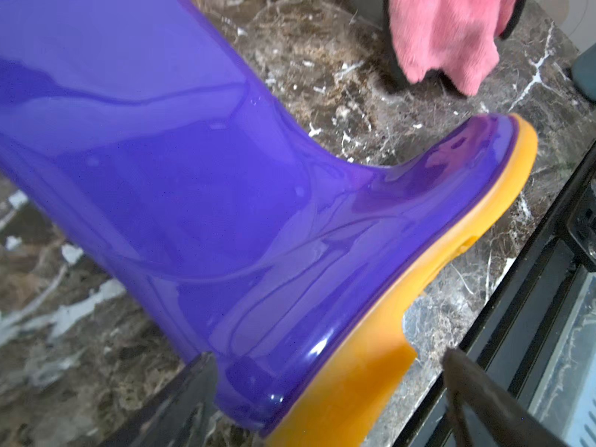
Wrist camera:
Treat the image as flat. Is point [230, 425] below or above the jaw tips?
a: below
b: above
a
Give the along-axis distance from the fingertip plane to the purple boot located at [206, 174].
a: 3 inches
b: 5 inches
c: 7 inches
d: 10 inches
a
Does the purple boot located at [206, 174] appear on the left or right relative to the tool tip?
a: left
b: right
a
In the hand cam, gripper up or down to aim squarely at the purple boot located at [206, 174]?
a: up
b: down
a
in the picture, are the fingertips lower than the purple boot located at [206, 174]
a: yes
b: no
a
